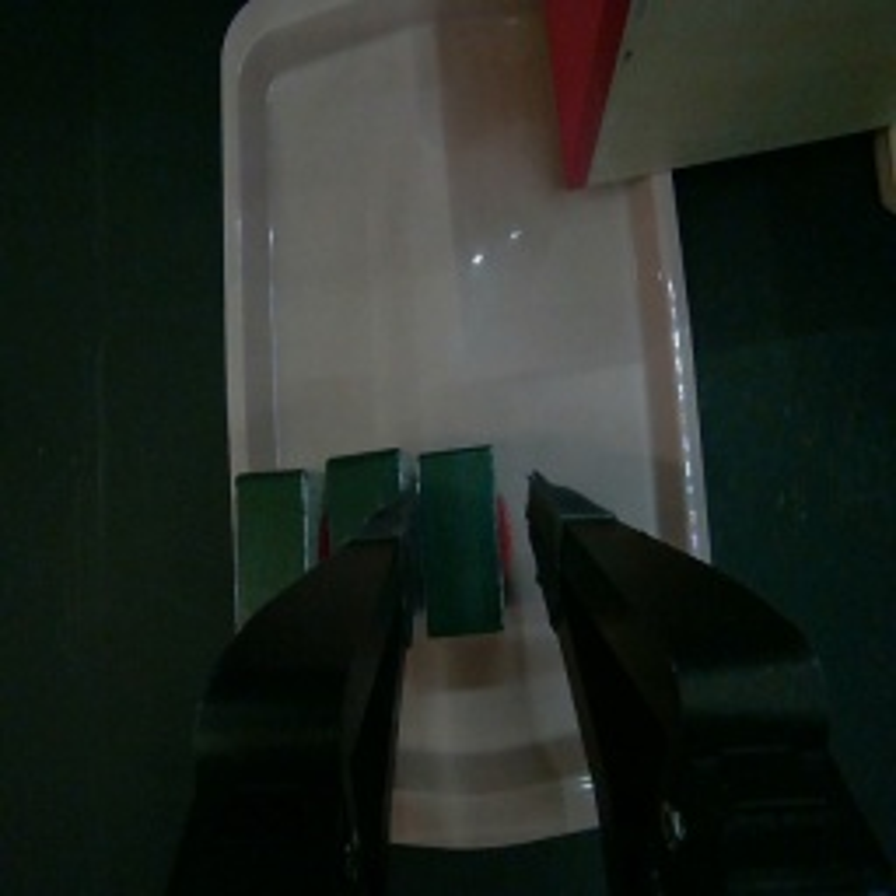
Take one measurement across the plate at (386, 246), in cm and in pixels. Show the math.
Actual span ≈ 14.7 cm
Edges: (228, 436), (695, 395)
Span in the image = √((695 − 228)² + (436 − 395)²) = 469 px
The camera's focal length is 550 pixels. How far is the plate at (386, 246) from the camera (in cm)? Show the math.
Distance from the camera = focal length × actual span / span in the image = 550 × 14.7 / 469 = 17.2 cm
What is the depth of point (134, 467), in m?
0.188
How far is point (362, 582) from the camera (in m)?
0.097
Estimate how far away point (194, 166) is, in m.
0.198
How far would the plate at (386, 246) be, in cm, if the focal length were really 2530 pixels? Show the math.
Distance from the camera = focal length × actual span / span in the image = 2530 × 14.7 / 469 = 79.3 cm
